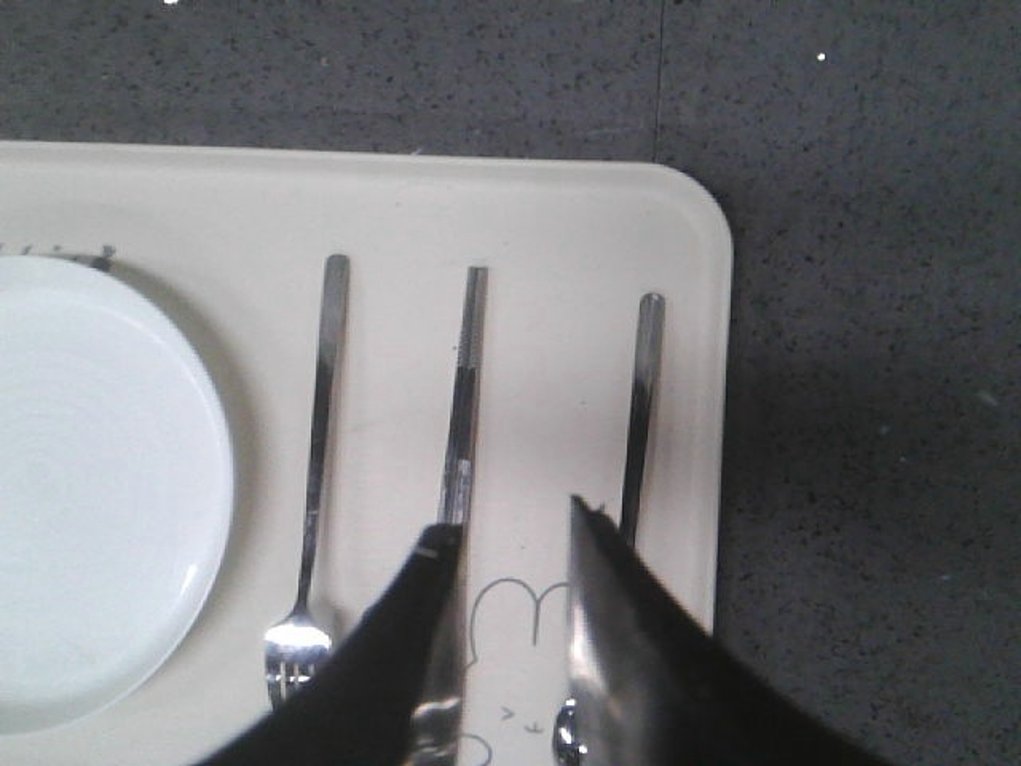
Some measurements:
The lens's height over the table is 30 centimetres.
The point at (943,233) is 0 centimetres above the table.
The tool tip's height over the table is 18 centimetres.
